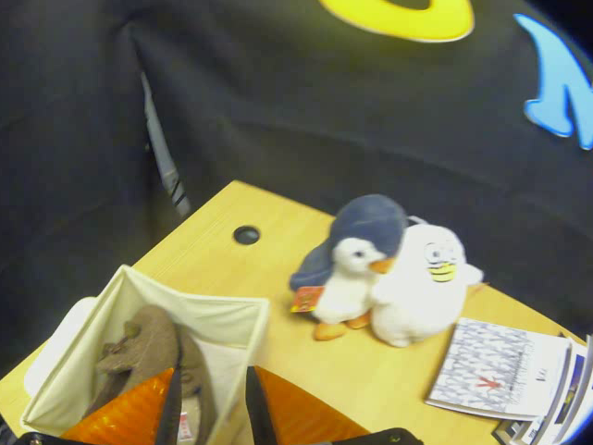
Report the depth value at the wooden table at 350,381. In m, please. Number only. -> 0.363
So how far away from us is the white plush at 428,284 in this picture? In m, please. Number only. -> 0.339
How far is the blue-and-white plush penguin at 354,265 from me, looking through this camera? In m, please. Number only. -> 0.331
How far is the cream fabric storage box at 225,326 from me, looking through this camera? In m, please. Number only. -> 0.320
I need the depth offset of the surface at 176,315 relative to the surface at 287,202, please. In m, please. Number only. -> -0.370
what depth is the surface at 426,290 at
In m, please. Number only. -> 0.339
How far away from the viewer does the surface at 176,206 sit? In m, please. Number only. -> 0.955
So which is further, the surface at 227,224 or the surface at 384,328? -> surface at 227,224
